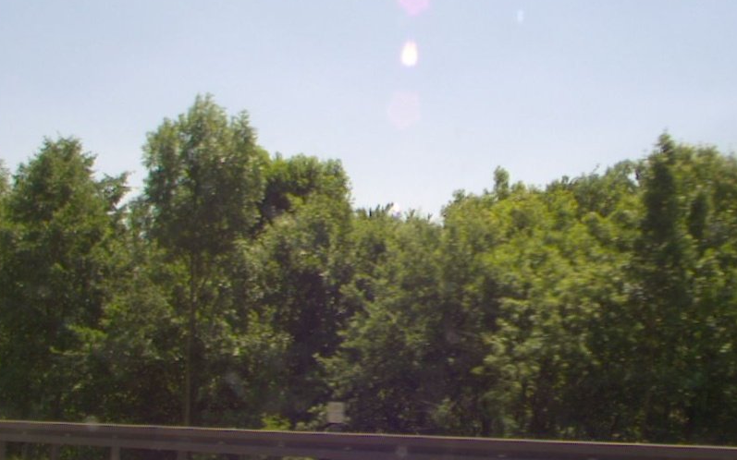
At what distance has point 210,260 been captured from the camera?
2206 centimetres

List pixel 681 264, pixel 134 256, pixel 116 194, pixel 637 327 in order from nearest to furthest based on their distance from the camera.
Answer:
pixel 681 264 → pixel 637 327 → pixel 134 256 → pixel 116 194

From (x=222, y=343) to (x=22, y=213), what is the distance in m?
7.57

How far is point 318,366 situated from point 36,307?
378 inches

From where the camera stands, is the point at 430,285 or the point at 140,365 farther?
the point at 140,365

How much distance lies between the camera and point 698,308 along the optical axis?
15.5m

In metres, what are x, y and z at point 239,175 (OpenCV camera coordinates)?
(-3.03, -1.18, 21.64)

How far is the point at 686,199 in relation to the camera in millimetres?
18159

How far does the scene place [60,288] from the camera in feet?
77.0

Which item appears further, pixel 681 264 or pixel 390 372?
pixel 390 372

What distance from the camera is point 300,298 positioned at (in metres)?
20.1

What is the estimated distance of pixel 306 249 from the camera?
20.2 m

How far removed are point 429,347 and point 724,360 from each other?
18.0 ft

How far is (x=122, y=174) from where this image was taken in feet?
89.6

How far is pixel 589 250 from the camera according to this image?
17.1 m

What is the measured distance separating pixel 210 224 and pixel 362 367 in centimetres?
607

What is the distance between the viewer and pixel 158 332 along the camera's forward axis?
26.3 metres

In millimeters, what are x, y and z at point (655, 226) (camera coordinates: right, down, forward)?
(4964, -40, 15854)

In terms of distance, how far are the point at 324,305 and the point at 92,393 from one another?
6999mm

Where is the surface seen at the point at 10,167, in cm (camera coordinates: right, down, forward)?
(-1169, -189, 3028)

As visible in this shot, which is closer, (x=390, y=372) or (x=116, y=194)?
(x=390, y=372)

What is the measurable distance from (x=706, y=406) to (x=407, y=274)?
5966mm

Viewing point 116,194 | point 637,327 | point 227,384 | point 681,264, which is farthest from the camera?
point 116,194
